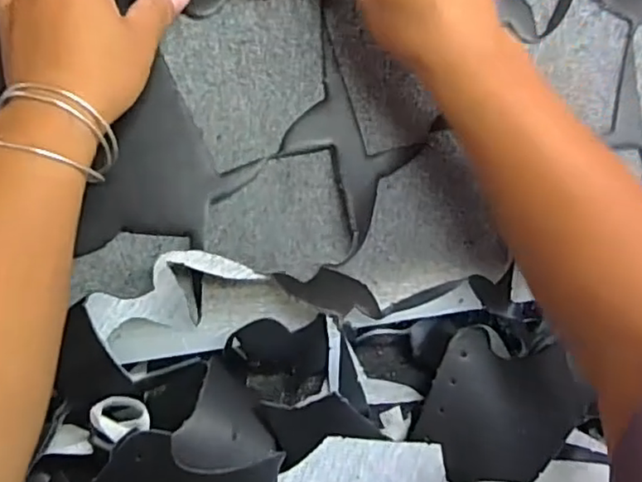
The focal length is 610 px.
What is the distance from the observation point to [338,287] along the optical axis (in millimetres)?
396

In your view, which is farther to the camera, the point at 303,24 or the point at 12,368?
the point at 303,24

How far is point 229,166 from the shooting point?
15.74 inches

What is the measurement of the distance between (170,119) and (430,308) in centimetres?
21.0

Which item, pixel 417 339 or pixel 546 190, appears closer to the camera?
pixel 546 190

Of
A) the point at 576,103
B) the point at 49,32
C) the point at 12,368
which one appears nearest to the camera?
the point at 12,368

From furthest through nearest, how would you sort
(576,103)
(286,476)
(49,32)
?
1. (576,103)
2. (286,476)
3. (49,32)

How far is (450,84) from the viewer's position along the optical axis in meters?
0.350

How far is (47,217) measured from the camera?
309mm

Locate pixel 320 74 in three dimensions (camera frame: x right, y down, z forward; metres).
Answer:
(-0.001, -0.109, 0.418)

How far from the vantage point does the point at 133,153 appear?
1.284 ft

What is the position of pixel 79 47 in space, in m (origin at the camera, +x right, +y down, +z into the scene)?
(-0.127, -0.100, 0.332)

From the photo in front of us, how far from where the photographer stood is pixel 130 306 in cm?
37.2

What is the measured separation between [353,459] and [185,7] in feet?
1.022

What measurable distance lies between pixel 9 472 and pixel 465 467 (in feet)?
0.907

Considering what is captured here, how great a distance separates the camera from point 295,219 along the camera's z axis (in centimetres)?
40.9

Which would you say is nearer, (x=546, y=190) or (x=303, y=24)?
(x=546, y=190)

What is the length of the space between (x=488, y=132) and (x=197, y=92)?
0.183m

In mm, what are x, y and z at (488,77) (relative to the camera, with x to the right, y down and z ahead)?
(91, -87, 342)

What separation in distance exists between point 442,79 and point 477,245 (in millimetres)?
123

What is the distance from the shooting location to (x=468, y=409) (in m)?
0.409

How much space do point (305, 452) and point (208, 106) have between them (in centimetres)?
23.2

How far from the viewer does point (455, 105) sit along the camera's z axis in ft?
1.157
